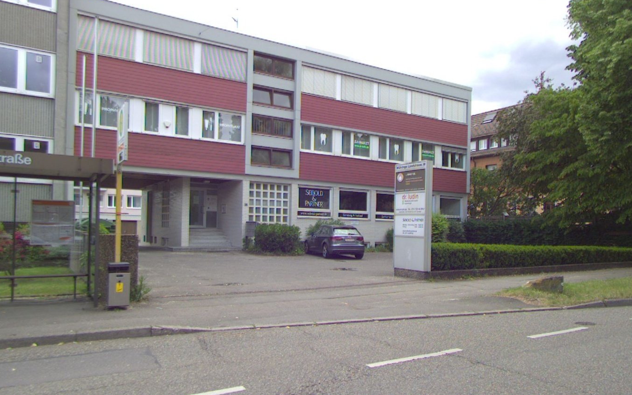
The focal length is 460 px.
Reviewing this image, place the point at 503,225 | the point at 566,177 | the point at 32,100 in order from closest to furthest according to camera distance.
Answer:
the point at 32,100
the point at 566,177
the point at 503,225

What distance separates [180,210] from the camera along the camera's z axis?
74.2 feet

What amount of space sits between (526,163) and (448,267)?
13832 millimetres

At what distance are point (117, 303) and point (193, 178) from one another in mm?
16268

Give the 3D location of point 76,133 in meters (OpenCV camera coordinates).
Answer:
(-9.97, -2.58, 19.02)

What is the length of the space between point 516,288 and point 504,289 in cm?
26

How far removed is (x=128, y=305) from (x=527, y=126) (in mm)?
23269

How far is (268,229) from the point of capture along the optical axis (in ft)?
67.8

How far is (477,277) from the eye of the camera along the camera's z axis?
13192 mm

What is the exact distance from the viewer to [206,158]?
71.8 ft

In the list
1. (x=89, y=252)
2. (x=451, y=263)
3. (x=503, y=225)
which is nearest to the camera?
(x=89, y=252)

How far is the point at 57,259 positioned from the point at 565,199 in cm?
2232

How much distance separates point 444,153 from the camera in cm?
3298

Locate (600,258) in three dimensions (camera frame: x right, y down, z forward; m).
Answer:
(10.91, 2.25, 17.94)

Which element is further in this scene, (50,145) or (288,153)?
(288,153)

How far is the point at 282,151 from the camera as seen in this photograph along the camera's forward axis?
25.3 m

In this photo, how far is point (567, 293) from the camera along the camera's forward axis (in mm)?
10250

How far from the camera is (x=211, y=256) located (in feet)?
62.0

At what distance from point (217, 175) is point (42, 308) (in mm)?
14785

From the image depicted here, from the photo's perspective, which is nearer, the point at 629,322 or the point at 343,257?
the point at 629,322

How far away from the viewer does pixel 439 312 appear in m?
8.67

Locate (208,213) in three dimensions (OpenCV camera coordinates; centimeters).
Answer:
(-608, 88, 2579)

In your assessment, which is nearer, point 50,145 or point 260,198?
point 50,145
